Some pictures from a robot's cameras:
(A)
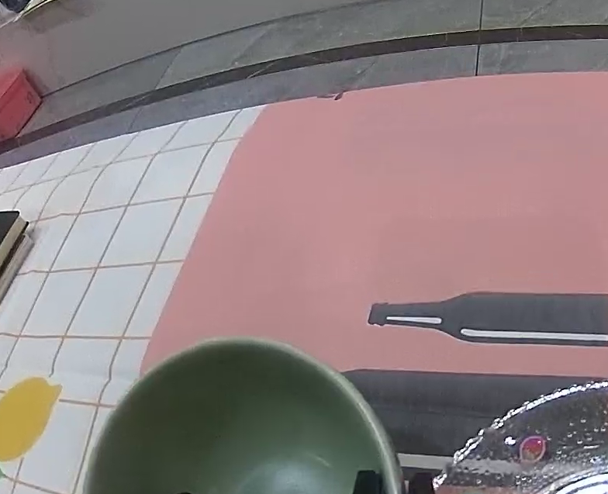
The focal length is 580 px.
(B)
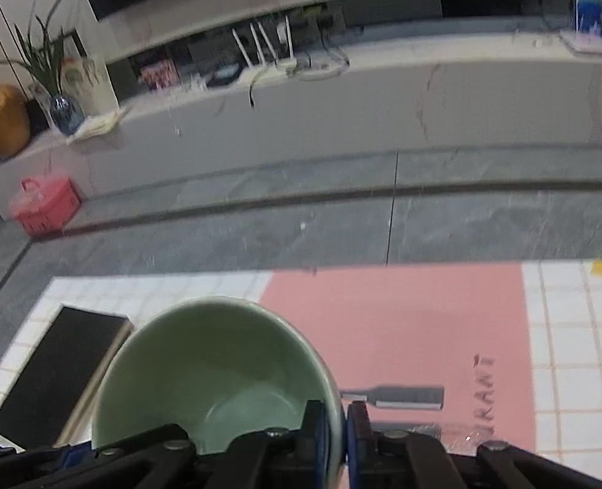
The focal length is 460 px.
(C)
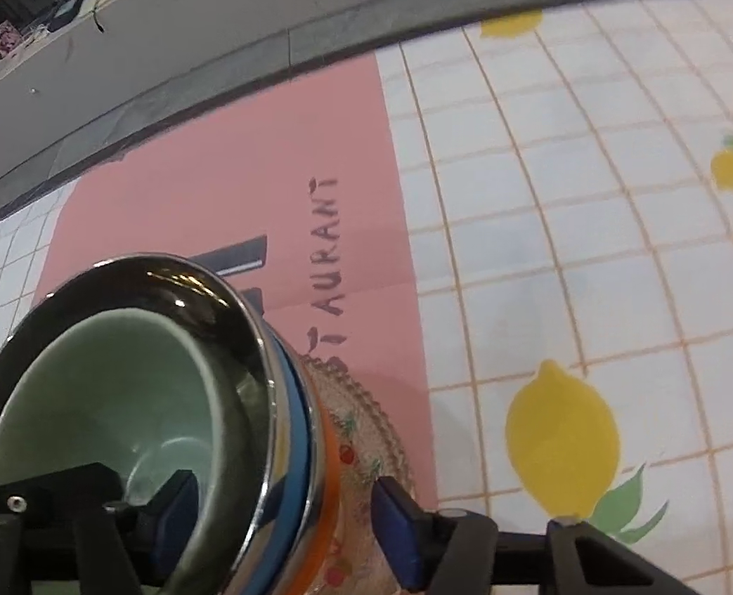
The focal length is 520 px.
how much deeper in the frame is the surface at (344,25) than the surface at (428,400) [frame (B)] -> About 1065 millimeters further away.
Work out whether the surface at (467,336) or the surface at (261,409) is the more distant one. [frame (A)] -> The farther one is the surface at (467,336).
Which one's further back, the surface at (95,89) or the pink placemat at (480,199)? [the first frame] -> The surface at (95,89) is more distant.
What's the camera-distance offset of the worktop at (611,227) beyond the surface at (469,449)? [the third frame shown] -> About 32 millimeters.
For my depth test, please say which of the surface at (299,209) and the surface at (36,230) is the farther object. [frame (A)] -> It's the surface at (36,230).
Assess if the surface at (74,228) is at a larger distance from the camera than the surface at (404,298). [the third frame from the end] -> Yes.
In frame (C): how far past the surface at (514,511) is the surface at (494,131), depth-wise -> Around 106 millimeters deeper.
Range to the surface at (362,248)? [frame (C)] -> The camera is 283 millimeters from the surface at (362,248).
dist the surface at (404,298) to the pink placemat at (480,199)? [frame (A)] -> About 63 millimeters apart.
